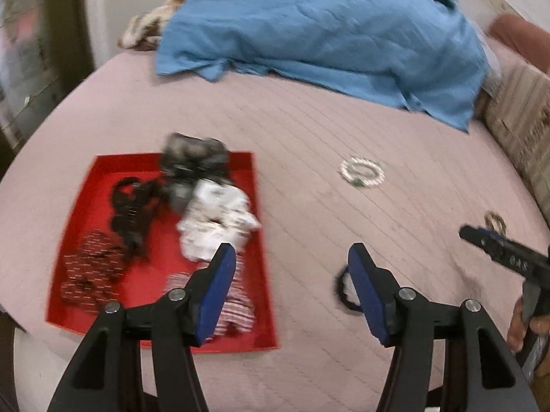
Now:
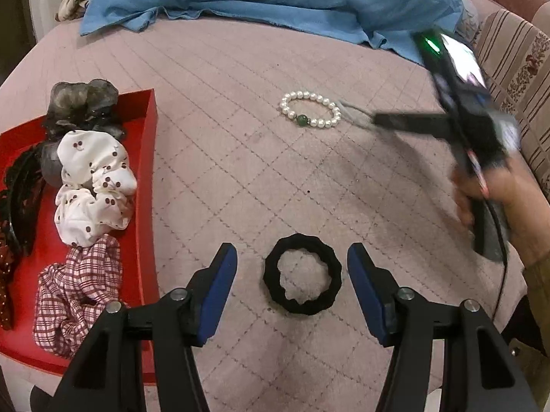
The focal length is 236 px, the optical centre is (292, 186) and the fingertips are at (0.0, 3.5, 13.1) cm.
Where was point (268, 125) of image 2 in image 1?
[334, 185]
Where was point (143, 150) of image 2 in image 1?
[256, 200]
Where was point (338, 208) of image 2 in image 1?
[381, 248]
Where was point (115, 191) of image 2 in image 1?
[245, 228]
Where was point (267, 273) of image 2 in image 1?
[335, 285]
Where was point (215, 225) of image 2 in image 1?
[304, 255]
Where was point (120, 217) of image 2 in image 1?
[243, 245]
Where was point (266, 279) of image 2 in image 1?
[335, 289]
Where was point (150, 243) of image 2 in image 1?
[265, 264]
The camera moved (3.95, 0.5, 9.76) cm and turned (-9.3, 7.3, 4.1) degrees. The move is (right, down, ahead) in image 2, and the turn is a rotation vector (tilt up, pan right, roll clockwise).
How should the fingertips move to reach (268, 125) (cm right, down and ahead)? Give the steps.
Same point in image 1: (334, 185)
Lens distortion: small
With the camera's turn undone = (334, 185) rotated by (9.3, -7.3, -4.1) degrees = (302, 145)
Parallax in x = 302 - 268 = 34 px
Pixels from centre = 302 - 292 = 10 px
Depth = (focal length * move right - pixels from centre * move ahead) / parallax = (236 * 3.95 - 10 * 9.76) / 34 = (932.2 - 97.6) / 34 = 834.6 / 34 = 24.5 cm
Right of the camera: about -2.6 cm
Down from the camera: about -6.6 cm
Offset = (right, down, depth) - fingertips = (-2.6, -6.6, 24.5) - (0.0, 3.5, 13.1) = (-2.6, -10.1, 11.4) cm
Between the fingers? no
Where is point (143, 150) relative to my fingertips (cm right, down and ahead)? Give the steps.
Same point in image 1: (256, 200)
Lens distortion: too large to triangulate
Depth: about 14.4 cm
Right of the camera: about -10.8 cm
Down from the camera: about -2.6 cm
Offset = (right, down, depth) - fingertips = (-10.8, -2.6, 14.4) - (0.0, 3.5, 13.1) = (-10.8, -6.1, 1.3) cm
Between the fingers? no
